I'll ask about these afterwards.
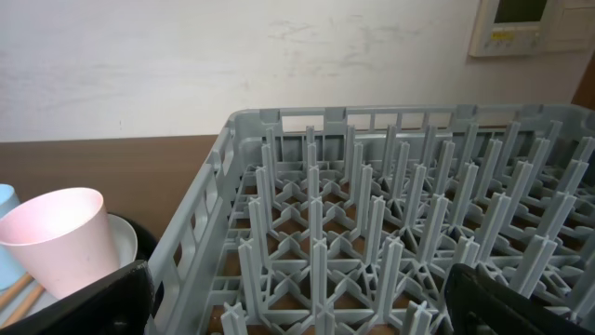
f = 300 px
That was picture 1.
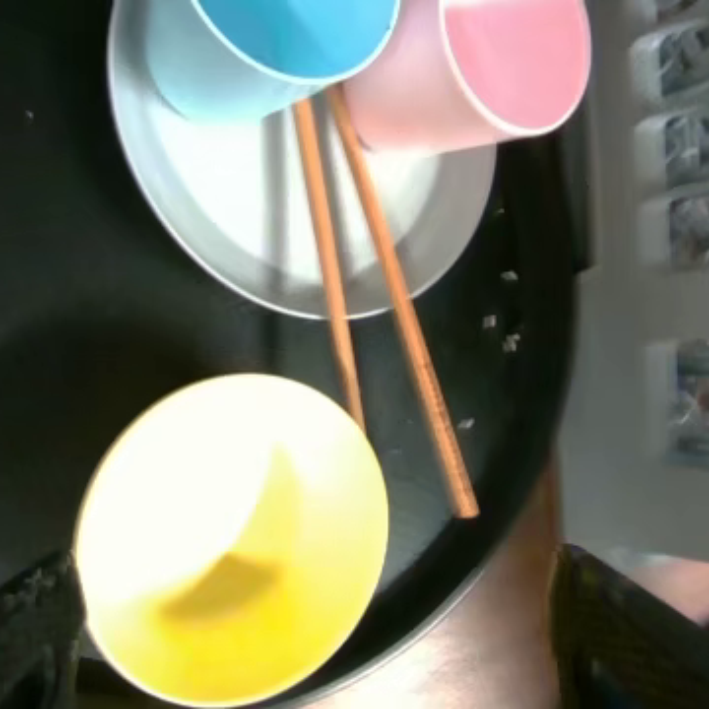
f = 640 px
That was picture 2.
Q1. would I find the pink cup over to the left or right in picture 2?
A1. right

